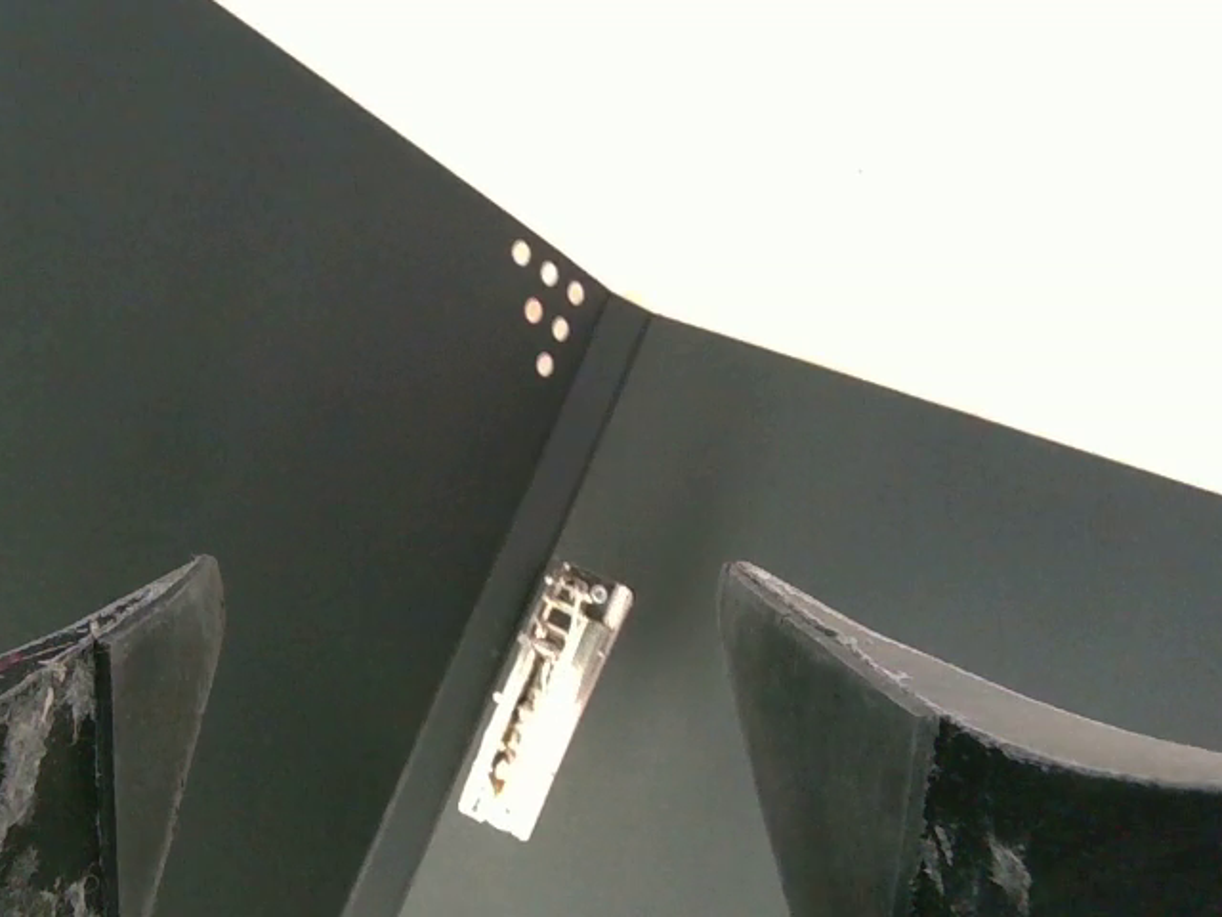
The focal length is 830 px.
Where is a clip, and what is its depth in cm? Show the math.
Location: (547, 698)
Edges: (486, 823), (593, 578)
Apparent size = sqrt((593 - 486)^2 + (823 - 578)^2) = 267 px
Actual size: about 10.8 cm
Depth = focal length * actual size / apparent size = 830 * 10.8 / 267 = 33.6 cm
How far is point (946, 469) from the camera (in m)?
0.292
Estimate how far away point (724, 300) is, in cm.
33.3
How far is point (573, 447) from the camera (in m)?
0.350
